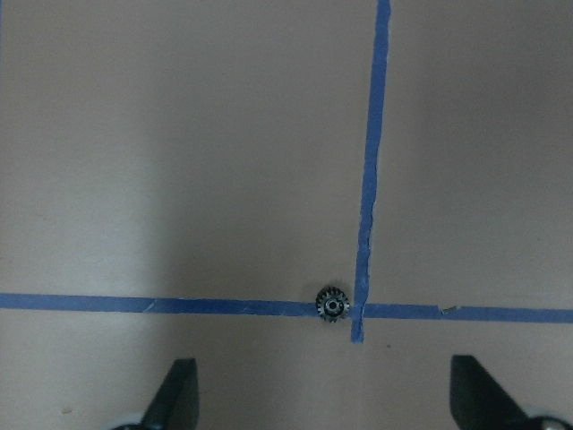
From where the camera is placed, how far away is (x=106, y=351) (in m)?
0.273

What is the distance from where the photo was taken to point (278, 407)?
28.4 cm

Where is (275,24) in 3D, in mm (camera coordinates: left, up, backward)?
(9, 123, -265)

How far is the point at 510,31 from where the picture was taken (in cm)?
27.6

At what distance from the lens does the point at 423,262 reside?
28.3 cm

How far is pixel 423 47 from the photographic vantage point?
0.273 m

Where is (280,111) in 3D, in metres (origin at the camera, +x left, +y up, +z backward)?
(0.005, 0.068, -0.269)

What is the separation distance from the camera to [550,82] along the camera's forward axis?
281mm

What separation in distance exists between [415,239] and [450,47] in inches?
5.08

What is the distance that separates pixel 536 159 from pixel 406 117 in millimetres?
96

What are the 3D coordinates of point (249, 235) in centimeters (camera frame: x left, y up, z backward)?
(2.6, -1.2, -27.4)

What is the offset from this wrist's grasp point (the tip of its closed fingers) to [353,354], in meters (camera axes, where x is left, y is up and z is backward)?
(-0.032, -0.037, -0.124)

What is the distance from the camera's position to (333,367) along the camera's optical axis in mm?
284

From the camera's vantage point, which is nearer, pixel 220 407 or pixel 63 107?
pixel 63 107

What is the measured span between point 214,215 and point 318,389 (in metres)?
0.138

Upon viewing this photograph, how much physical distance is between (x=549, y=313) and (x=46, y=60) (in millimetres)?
376

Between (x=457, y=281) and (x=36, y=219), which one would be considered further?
(x=457, y=281)

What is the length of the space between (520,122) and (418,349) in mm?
170

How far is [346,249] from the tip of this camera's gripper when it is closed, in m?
0.127

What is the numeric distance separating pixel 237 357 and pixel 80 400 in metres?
0.107

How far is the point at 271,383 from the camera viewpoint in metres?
0.282

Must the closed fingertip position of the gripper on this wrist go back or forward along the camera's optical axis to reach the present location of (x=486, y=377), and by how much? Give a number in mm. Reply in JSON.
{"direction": "back", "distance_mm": 34}

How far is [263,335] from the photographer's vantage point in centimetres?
27.9

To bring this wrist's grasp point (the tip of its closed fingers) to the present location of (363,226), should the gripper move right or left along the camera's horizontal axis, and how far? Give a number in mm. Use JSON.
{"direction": "right", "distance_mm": 37}
